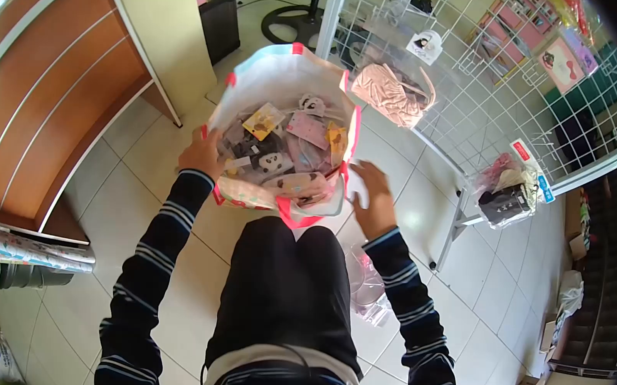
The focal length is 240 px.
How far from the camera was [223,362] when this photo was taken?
0.326 m

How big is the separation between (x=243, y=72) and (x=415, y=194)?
2.363ft

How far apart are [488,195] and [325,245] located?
0.440m

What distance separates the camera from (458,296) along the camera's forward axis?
2.485 ft

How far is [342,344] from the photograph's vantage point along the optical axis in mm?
394

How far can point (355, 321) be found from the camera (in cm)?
67.0

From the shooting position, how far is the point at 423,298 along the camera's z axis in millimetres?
325

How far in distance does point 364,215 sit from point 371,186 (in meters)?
0.047

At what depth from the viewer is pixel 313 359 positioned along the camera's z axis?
34.0 centimetres

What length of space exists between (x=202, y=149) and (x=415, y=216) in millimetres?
760

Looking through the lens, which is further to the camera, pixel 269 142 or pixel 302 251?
pixel 269 142

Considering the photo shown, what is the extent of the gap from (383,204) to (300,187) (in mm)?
303

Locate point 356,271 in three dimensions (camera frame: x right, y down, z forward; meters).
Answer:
(0.150, 0.241, 0.693)

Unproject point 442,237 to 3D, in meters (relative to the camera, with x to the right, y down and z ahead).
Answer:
(0.535, 0.163, 0.819)

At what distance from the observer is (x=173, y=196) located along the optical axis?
321mm

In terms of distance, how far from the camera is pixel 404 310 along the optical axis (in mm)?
337

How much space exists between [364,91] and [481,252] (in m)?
0.868

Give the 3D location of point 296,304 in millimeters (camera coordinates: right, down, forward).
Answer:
(-21, 219, 425)

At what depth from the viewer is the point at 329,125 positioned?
68.0cm
